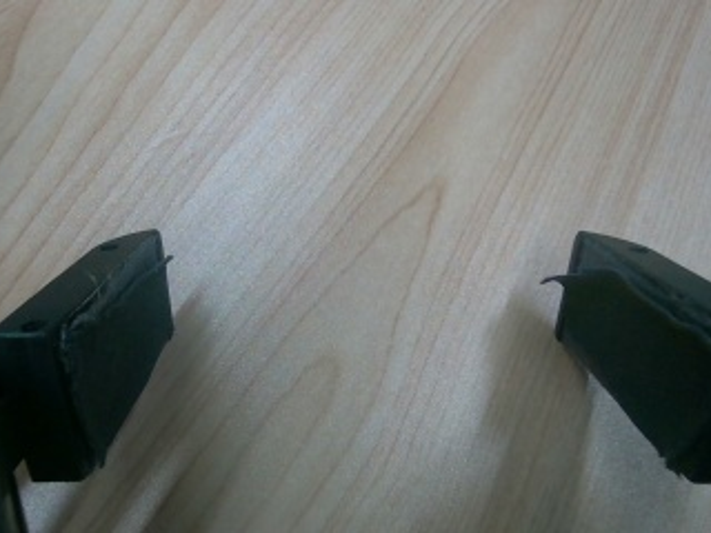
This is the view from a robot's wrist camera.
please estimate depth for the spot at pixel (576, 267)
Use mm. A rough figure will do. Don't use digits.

Ninety-one millimetres.

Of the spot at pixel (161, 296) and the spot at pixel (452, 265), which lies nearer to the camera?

The spot at pixel (161, 296).

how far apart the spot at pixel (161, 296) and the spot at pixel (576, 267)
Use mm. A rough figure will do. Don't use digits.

Seventy-six millimetres.

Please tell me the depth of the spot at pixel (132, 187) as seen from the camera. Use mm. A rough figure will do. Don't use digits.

One hundred twelve millimetres.

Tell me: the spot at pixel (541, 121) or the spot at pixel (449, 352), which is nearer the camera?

The spot at pixel (449, 352).

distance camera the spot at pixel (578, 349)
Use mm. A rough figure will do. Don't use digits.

Ninety-three millimetres.

